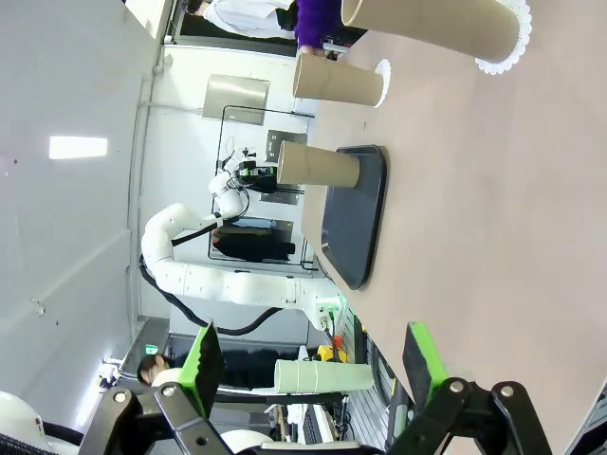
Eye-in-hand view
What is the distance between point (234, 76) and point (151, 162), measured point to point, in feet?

5.4 ft

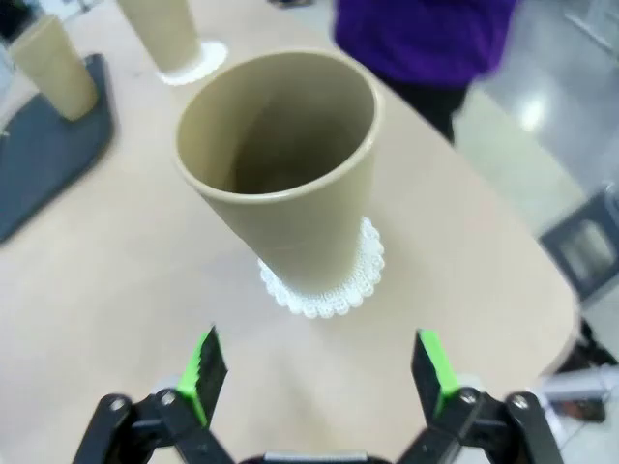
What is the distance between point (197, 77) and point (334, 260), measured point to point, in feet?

1.1 ft

